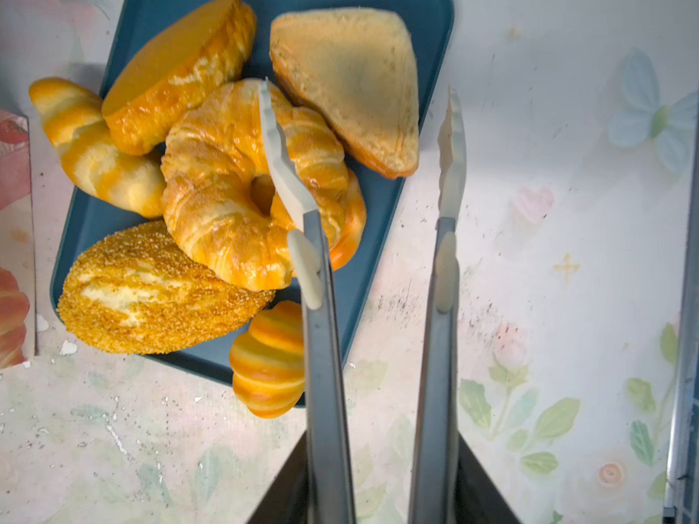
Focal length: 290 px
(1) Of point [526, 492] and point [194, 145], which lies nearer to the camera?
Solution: Closer: point [194, 145]
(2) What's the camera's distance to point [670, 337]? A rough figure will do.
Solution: It's roughly 26 cm from the lens.
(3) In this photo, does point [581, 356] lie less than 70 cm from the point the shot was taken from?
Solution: yes
